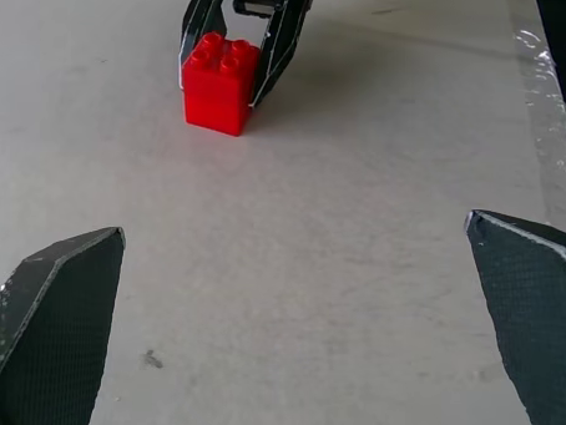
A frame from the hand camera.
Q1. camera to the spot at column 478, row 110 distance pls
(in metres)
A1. Around 0.289 metres.

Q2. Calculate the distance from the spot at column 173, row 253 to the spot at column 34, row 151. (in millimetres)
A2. Around 103 millimetres.

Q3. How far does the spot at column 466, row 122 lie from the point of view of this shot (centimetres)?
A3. Around 28.1 centimetres.

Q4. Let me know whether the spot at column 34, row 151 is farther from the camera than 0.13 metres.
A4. Yes.

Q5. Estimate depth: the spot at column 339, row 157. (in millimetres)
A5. Around 256 millimetres.

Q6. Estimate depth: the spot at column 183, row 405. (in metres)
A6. Around 0.170 metres.

